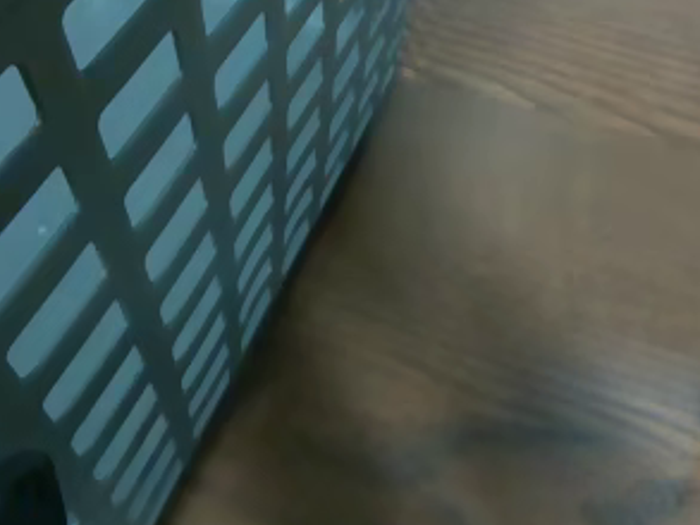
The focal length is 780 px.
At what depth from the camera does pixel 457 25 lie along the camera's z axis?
0.468 meters

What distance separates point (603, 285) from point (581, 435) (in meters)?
0.078

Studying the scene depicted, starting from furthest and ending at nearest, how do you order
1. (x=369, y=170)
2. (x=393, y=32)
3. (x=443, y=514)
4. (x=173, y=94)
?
(x=369, y=170)
(x=393, y=32)
(x=443, y=514)
(x=173, y=94)

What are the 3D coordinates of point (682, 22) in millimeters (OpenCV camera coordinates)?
(211, -153, 467)

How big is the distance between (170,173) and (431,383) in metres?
0.194

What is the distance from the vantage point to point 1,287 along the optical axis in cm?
14.3

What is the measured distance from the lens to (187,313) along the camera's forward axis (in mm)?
234

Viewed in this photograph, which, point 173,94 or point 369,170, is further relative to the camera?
point 369,170

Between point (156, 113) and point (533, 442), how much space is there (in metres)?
0.229

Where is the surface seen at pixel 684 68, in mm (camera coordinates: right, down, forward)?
(202, -118, 446)

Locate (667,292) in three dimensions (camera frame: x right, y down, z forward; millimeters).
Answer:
(154, 15, 364)

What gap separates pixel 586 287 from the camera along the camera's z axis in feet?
1.205

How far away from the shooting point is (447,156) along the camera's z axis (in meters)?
0.412

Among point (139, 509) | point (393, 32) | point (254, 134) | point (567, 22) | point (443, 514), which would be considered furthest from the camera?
point (567, 22)

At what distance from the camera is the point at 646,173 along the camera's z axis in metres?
0.403

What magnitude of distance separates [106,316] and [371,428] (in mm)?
176

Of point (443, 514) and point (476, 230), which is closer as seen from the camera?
point (443, 514)

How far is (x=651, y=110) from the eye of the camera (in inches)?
16.82

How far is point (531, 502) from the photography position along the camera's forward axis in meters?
0.315

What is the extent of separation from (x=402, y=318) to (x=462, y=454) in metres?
0.069

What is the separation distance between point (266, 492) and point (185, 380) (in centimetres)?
8.6

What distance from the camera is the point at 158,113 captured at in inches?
6.51

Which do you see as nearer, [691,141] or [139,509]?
[139,509]
